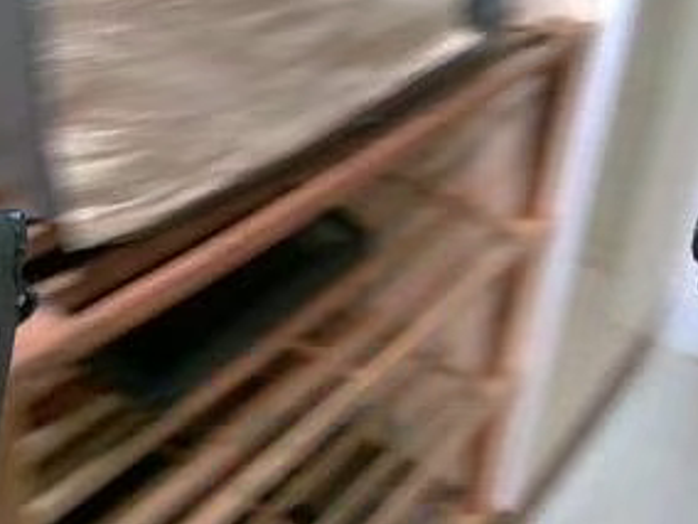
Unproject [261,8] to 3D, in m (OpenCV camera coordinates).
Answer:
(-0.041, -0.117, 0.441)

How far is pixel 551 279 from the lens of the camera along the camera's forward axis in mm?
903

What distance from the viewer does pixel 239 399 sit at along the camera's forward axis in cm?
67.5

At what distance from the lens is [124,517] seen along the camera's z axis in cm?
55.0

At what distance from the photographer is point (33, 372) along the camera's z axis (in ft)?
1.266

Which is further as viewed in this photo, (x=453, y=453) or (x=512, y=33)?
(x=453, y=453)

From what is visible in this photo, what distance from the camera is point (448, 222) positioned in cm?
81.3

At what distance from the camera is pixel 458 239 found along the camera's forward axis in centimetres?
82.7

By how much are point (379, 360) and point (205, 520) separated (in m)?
0.210

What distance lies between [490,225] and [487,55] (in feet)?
0.617

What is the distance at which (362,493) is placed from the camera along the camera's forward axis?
0.840m

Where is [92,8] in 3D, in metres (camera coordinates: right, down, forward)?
(-0.101, -0.099, 0.368)

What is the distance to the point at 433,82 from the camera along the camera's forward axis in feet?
2.105

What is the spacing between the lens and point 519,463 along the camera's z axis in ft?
3.353

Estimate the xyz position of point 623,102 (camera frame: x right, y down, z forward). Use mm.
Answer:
(237, -140, 850)

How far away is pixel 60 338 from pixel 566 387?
0.749 meters

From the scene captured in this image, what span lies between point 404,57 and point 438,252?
273 mm

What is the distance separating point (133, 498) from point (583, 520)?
677mm

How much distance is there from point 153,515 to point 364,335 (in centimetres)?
22.8
